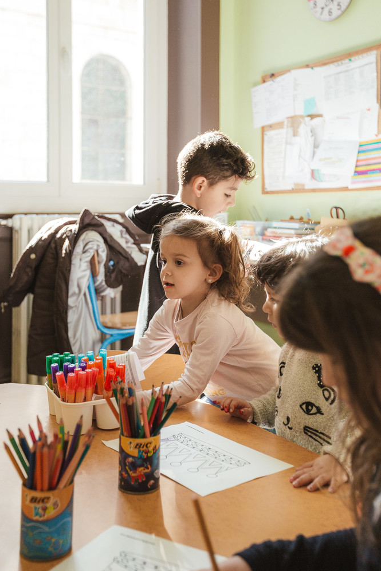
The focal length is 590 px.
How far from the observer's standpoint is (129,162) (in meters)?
3.58

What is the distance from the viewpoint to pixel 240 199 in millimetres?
3459

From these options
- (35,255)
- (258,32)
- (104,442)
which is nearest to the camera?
(104,442)

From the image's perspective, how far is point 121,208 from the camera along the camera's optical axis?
348 centimetres

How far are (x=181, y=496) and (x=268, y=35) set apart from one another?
2.93 metres

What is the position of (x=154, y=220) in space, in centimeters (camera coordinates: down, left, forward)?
(-24, 13, 216)

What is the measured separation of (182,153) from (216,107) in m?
1.25

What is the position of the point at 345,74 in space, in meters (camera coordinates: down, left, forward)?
(-0.99, -0.72, 2.80)

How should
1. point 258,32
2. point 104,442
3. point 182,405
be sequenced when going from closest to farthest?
point 104,442
point 182,405
point 258,32

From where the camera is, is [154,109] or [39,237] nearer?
[39,237]

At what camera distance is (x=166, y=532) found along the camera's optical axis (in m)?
0.75

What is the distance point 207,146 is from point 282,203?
43.2 inches

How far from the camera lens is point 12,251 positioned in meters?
3.00

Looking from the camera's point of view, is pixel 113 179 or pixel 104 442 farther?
pixel 113 179

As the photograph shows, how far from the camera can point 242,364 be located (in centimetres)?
158

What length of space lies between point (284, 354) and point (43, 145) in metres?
2.37

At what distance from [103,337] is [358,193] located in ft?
4.90

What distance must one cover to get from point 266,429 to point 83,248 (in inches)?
65.6

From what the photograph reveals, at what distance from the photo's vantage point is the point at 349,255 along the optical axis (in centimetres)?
56

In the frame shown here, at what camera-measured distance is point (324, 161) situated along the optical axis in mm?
2916

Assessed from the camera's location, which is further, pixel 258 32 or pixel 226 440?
pixel 258 32

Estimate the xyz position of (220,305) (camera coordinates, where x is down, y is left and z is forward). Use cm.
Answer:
(5, -8, 153)

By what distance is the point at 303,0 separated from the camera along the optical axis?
3.02m
